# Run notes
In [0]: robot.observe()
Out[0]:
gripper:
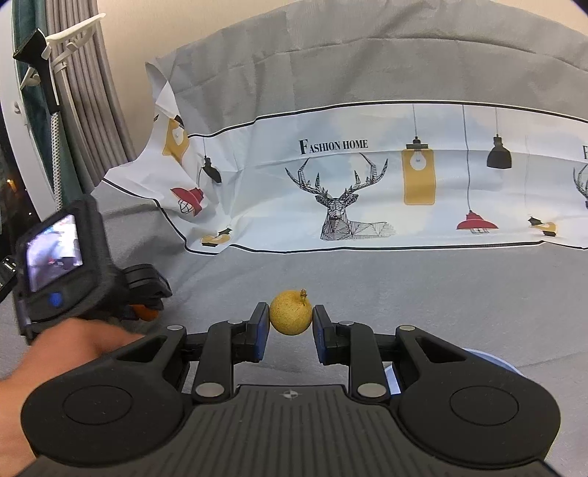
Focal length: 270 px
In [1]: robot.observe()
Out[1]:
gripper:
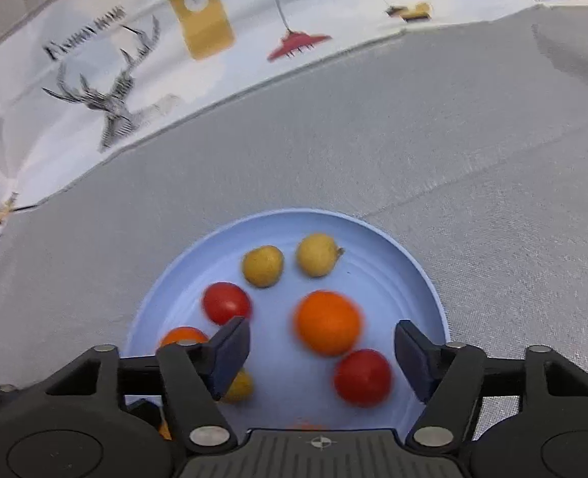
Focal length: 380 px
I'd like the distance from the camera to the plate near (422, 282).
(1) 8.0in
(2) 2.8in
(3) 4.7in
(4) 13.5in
1
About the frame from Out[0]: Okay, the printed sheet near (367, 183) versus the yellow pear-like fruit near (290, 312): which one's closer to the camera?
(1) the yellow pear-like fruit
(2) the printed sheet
1
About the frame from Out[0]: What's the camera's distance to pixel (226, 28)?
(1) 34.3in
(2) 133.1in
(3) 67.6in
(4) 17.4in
4
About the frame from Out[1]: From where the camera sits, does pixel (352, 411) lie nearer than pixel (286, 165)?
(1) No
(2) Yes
2
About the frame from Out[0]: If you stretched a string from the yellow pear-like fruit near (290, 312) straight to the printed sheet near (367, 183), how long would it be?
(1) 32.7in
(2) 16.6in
2
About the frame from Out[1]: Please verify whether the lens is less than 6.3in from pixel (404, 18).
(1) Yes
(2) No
2
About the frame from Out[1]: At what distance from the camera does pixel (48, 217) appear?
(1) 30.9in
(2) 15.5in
2
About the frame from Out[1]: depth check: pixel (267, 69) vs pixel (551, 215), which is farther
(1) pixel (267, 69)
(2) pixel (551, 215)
1
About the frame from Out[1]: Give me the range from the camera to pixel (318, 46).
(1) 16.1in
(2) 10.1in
1
